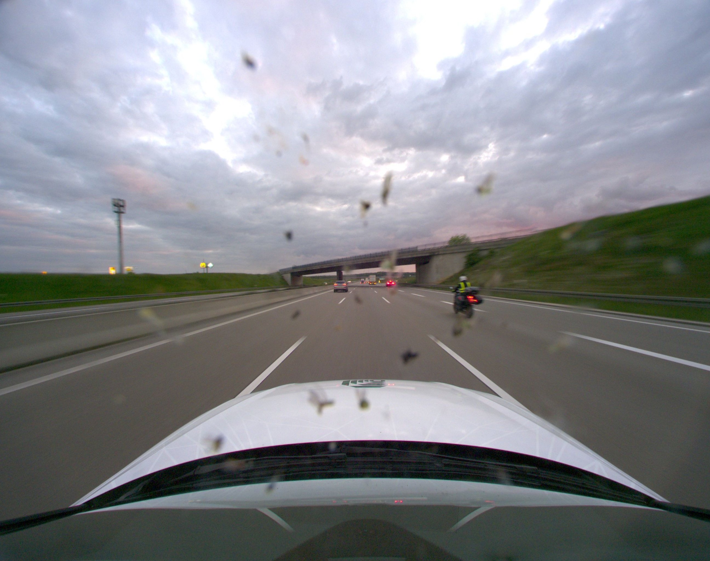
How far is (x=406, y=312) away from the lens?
12.4 metres

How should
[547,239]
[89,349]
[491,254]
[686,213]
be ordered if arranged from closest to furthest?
1. [89,349]
2. [686,213]
3. [547,239]
4. [491,254]

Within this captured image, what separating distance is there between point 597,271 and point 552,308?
8700mm

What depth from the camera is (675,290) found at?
12356 mm

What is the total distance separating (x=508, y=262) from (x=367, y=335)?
102ft

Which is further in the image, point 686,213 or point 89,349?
point 686,213

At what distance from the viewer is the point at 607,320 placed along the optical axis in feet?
29.9

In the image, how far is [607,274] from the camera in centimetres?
1702

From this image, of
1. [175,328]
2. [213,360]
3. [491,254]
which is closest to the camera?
[213,360]

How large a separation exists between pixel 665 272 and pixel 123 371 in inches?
867

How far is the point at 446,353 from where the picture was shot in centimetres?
542

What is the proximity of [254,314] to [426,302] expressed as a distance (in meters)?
10.7

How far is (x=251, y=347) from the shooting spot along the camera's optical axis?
6.08m

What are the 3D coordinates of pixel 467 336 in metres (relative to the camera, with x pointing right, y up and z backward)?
(2.80, -1.48, -6.94)

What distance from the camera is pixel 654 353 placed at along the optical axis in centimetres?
517

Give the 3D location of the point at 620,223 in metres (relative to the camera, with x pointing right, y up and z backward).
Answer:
(21.08, 4.40, -21.49)

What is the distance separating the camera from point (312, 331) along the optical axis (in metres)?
7.95

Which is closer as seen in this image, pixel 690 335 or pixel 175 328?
pixel 690 335

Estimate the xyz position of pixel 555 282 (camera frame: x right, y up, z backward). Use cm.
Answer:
(1486, -30, -2018)

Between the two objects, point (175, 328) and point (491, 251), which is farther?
point (491, 251)

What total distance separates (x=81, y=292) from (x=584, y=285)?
4654cm

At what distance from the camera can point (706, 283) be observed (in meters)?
11.5

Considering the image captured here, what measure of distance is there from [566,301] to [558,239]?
1516 centimetres
